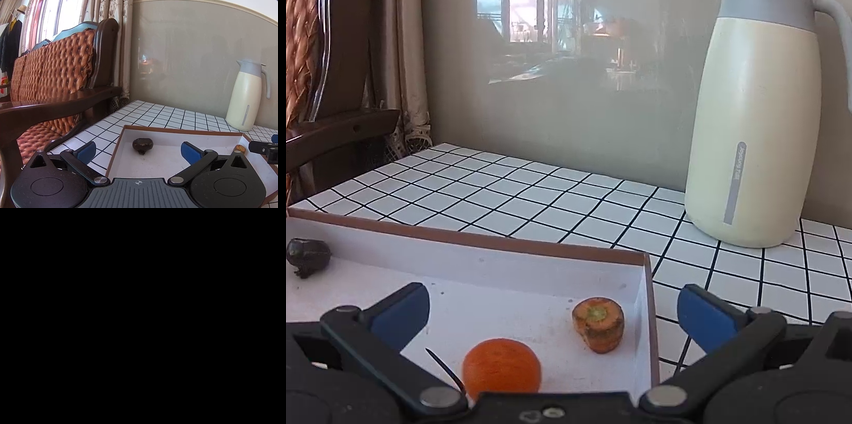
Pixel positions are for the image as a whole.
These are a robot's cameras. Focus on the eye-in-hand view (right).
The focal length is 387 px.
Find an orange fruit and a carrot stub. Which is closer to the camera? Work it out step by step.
Orange fruit: pixel (503, 367), depth ≈ 18.1 cm
Carrot stub: pixel (598, 324), depth ≈ 22.8 cm
Comparison: 18.1 < 22.8
Closer to the camera: orange fruit
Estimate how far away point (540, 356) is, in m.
0.228
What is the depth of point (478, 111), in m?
0.640
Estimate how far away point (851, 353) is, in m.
0.064
